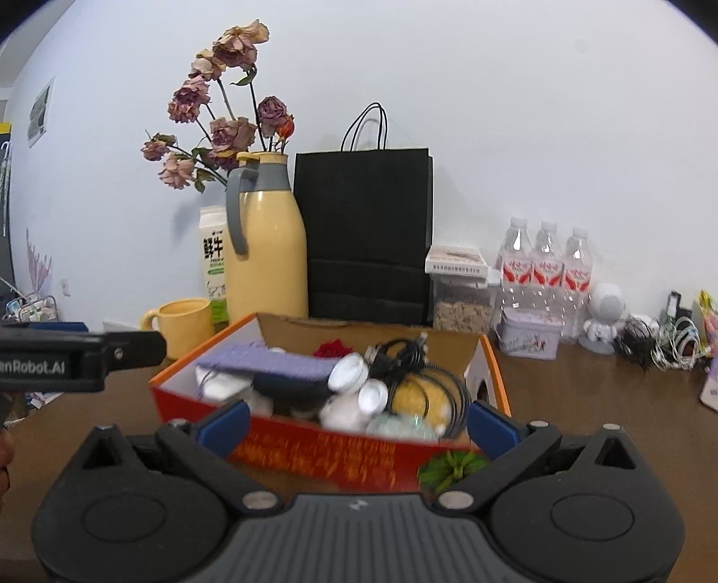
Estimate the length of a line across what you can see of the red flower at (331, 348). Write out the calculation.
Actual size ≈ 4.5 cm
Endpoints: (317, 349), (350, 347)
Size in the image = √((350 − 317)² + (349 − 347)²) = 33 px
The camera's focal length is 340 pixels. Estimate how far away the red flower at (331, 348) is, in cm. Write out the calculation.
Distance from the camera = focal length × actual size / size in the image = 340 × 4.5 / 33 = 46.4 cm
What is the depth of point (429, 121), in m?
0.558
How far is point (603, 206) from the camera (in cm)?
50.2
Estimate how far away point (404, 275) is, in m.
0.556
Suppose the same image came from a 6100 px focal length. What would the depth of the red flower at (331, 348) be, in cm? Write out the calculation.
Distance from the camera = focal length × actual size / size in the image = 6100 × 4.5 / 33 = 831.8 cm
